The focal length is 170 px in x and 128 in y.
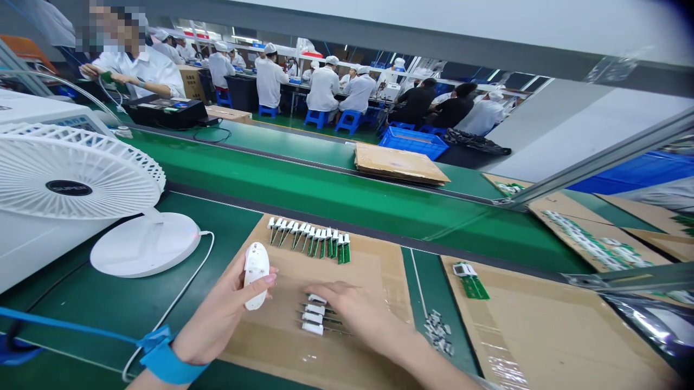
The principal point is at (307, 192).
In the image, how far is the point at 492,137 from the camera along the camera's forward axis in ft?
6.340

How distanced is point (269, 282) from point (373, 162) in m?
0.648

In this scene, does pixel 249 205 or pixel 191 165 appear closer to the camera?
pixel 249 205

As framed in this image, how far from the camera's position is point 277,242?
1.256 ft

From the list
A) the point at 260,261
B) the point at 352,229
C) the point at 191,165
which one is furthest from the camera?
the point at 191,165

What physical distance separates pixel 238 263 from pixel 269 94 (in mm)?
4007

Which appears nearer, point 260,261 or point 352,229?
point 260,261

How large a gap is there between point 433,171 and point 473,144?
1.397 meters

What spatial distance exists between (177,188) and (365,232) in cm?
54.2

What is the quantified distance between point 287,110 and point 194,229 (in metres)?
4.603

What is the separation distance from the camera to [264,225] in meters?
0.412

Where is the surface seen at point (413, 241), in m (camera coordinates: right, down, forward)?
(0.282, 0.172, 0.450)

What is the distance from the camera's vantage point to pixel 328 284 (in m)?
0.273

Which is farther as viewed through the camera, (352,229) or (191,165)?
(191,165)

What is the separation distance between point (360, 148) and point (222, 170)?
608 mm

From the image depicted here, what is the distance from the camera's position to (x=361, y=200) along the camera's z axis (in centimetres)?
57.2

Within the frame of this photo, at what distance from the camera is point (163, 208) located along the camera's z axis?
0.447 meters

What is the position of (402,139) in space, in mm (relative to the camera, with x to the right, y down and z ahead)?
(938, -699, 1676)

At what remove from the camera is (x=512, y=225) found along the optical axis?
0.618 metres

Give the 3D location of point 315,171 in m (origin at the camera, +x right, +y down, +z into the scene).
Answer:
(0.031, -0.116, 0.688)

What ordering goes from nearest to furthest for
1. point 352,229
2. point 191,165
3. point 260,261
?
point 260,261 < point 352,229 < point 191,165

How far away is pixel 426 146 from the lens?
1.666 m

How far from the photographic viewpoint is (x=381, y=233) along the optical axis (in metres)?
0.453
